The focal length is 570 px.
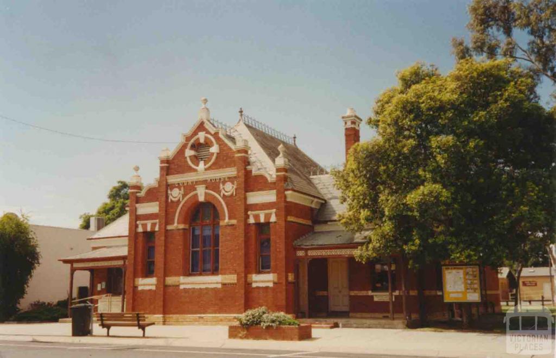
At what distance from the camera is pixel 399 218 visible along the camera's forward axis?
68.4 ft

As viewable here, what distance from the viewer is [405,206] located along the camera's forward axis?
20266 mm

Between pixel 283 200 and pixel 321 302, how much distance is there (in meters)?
5.49

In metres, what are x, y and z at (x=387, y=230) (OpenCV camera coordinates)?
(3.95, 1.83, 20.55)

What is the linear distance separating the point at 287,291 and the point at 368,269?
383 centimetres

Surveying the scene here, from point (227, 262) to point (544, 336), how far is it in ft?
46.3

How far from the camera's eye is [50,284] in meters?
40.5

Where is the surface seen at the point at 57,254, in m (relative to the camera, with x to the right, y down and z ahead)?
(-16.17, 5.54, 42.03)

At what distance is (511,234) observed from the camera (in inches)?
774

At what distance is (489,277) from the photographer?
29453 mm

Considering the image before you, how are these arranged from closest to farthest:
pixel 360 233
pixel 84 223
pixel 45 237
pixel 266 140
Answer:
1. pixel 360 233
2. pixel 266 140
3. pixel 45 237
4. pixel 84 223

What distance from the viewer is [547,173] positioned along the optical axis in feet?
63.8

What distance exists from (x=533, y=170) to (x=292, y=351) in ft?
34.6

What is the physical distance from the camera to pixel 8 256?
34906mm

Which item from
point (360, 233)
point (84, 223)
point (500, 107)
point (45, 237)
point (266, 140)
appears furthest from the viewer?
point (84, 223)

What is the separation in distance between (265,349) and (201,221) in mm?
12813

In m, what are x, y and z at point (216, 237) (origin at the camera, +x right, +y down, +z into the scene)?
(-2.94, 2.83, 27.59)

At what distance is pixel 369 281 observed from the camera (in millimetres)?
25750

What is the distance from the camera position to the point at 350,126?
3142 cm

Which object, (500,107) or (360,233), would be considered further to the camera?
(360,233)

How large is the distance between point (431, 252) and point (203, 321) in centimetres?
1176

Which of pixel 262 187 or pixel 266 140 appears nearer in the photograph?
pixel 262 187

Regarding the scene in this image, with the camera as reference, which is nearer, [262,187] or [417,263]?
[417,263]
